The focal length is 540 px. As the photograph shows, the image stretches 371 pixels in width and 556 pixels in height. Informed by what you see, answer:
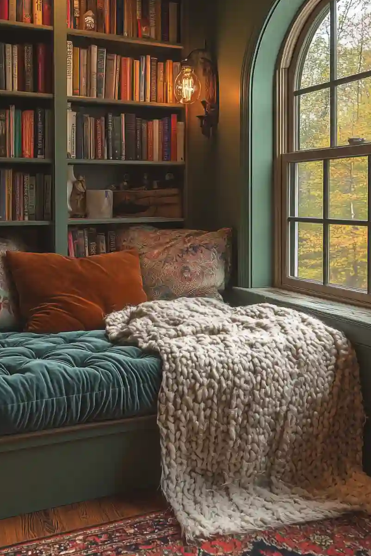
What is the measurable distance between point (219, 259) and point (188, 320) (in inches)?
26.1

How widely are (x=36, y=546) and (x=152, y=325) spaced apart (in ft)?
2.93

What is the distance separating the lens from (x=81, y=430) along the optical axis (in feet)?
6.33

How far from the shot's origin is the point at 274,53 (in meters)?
2.71

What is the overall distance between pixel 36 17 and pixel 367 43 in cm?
169

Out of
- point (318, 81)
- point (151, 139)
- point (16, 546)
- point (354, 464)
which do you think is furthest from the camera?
point (151, 139)

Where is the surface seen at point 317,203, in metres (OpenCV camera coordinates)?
(0.64, -0.37, 2.63)

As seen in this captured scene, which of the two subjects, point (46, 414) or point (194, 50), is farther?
point (194, 50)

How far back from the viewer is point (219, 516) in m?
1.87

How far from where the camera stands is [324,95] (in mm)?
2557

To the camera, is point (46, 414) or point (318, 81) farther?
point (318, 81)

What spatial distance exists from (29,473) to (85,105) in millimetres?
2049

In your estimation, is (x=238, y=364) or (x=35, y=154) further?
(x=35, y=154)

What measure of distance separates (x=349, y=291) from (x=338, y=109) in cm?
84

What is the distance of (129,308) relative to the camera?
2.59m

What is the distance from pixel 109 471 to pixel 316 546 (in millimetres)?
731

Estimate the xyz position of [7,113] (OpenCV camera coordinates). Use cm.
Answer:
(-94, -87, 277)

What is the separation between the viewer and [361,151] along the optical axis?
231 cm

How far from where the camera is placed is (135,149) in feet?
10.2

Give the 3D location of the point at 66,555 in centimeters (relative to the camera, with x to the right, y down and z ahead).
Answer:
(-35, 82, 168)

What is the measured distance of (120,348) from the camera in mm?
2157

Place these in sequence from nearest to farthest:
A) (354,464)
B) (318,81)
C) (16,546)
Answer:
(16,546) → (354,464) → (318,81)

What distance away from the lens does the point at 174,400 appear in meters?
1.95
